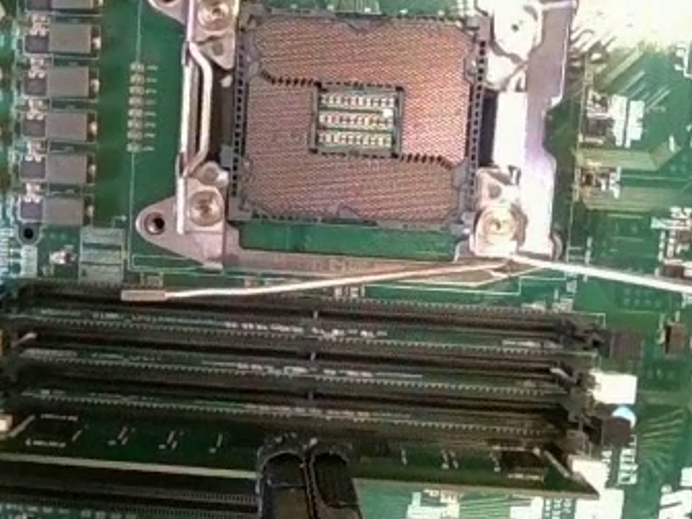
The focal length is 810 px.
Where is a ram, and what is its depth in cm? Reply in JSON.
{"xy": [414, 452], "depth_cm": 19.2}
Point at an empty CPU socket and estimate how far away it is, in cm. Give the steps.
Pixel: (355, 118)
Endpoints: (235, 110), (476, 124)
Size in the image = sqrt((476 - 235)^2 + (124 - 110)^2) = 241 px
Real size: about 5.7 cm
Depth = focal length * real size / size in the image = 810 * 5.7 / 241 = 19.2 cm
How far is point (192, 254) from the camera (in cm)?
19.9
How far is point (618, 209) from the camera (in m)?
0.19
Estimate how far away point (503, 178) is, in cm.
19.1
